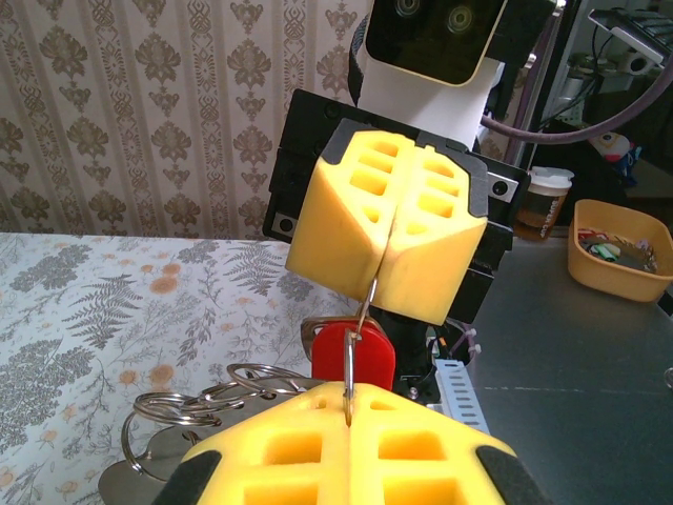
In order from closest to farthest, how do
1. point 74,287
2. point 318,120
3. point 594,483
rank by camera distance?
1. point 318,120
2. point 594,483
3. point 74,287

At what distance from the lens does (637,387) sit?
0.540 metres

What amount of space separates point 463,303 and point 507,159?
0.675 metres

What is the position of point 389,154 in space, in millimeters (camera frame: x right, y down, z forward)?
(16, -32, 133)

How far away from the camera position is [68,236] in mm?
728

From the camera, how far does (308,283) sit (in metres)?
0.672

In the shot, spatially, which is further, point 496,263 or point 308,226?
point 496,263

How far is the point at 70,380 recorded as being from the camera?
488 millimetres

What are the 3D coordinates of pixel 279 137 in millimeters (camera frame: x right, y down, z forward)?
(-107, -203, 716)

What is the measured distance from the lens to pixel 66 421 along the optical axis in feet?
1.462

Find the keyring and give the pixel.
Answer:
(357, 334)

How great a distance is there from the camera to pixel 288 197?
0.572 feet

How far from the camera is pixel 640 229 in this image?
81.3 centimetres

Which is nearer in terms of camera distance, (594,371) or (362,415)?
(362,415)

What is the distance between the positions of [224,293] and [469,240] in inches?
22.60

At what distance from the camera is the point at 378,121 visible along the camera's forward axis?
0.511 feet

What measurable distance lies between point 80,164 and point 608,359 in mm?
917

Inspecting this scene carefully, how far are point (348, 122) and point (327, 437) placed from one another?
0.341 ft
